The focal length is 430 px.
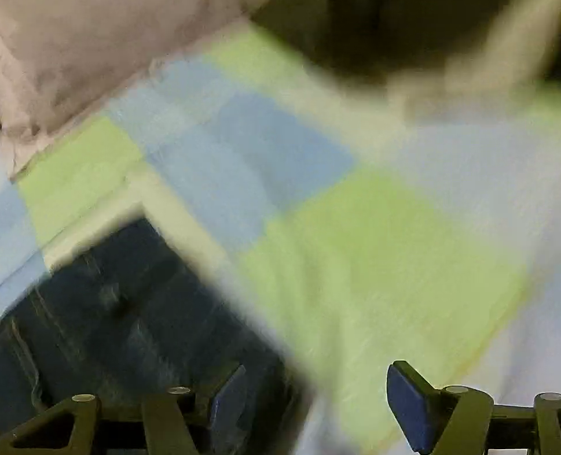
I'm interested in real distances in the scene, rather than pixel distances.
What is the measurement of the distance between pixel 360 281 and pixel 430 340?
0.197 feet

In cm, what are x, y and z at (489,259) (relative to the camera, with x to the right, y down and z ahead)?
(13.1, 1.9, 25.4)

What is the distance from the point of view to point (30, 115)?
1.698 ft

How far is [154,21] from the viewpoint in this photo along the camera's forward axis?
57.8 centimetres

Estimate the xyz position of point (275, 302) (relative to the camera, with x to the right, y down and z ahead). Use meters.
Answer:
(-0.003, 0.047, 0.276)

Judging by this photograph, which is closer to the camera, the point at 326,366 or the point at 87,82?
the point at 326,366

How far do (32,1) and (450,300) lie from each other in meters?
0.73

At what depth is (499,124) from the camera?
34.1 cm

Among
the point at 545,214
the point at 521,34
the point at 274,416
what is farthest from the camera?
the point at 521,34

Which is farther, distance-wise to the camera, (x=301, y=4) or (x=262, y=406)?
(x=301, y=4)

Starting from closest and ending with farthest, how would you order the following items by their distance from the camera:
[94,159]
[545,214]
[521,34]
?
1. [545,214]
2. [521,34]
3. [94,159]

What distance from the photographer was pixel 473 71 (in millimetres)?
380

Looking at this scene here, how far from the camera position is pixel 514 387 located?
0.20 m

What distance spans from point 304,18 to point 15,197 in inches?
15.65

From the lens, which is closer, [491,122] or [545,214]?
[545,214]

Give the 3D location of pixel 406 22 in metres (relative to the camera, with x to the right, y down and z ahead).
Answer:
(0.126, -0.214, 0.404)

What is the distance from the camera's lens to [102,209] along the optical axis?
1.302 ft

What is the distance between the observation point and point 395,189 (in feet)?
1.04

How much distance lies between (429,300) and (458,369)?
0.154 feet

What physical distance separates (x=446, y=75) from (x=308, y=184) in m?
0.18

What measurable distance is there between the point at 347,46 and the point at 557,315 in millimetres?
328

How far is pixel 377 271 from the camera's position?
273mm

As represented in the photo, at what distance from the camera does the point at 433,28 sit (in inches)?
15.44
